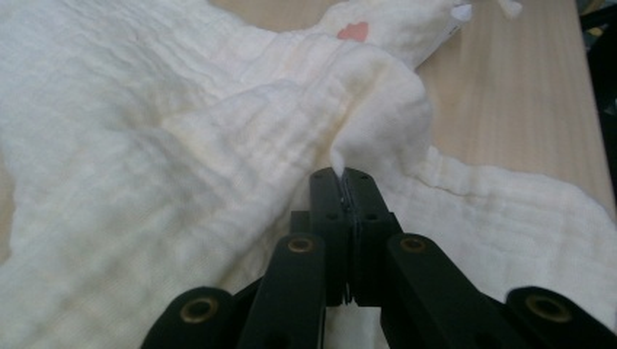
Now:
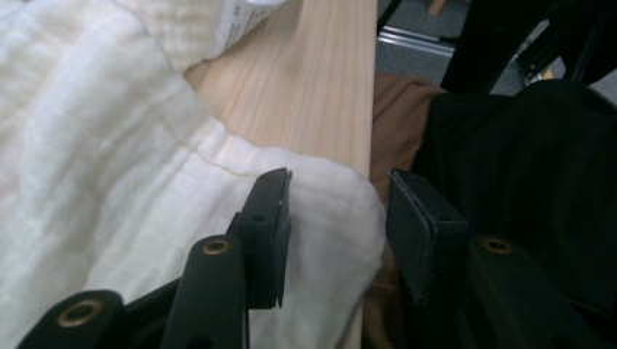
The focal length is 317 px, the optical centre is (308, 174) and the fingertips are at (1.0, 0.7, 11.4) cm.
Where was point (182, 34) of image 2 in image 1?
[411, 58]
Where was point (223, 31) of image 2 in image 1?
[432, 49]
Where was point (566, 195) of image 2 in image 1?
out of view
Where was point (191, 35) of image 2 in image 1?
[415, 58]
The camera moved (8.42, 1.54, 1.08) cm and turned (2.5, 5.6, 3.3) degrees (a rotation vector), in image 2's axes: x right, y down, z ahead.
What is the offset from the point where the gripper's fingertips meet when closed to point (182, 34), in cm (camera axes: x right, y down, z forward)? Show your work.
In image 1: (411, 58)
Lens distortion: small
Without the rotation = (411, 58) rotated by (-2.5, -5.6, -3.3) degrees = (370, 72)
Parallax in x = 370 - 182 = 188 px
Pixels from centre = 370 - 308 = 62 px
Depth = (focal length * move right - pixels from centre * move ahead) / parallax = (317 * 8.42 - 62 * 1.08) / 188 = (2669.14 - 66.96) / 188 = 2602.18 / 188 = 13.8 cm
Right of the camera = (x - centre x) * depth / focal length = (182 - 308) * 13.8 / 317 = -5.5 cm
Down from the camera = (y - centre y) * depth / focal length = (34 - 174) * 13.8 / 317 = -6.1 cm
From the fingertips = (right, down, depth) - fingertips = (-5.5, -6.1, 13.8) - (1.0, 0.7, 11.4) = (-6.5, -6.8, 2.4) cm
Between the fingers? no
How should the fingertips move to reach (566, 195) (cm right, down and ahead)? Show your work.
In image 1: out of view, so can't triangulate
Depth by eye ~ 16.3 cm
Right of the camera = (x - centre x) * depth / focal length = (566 - 308) * 16.3 / 317 = 13.3 cm
Down from the camera = (y - centre y) * depth / focal length = (195 - 174) * 16.3 / 317 = 1.1 cm
From the fingertips = (right, down, depth) - fingertips = (13.3, 1.1, 16.3) - (1.0, 0.7, 11.4) = (12.3, 0.4, 4.9) cm
Between the fingers? no
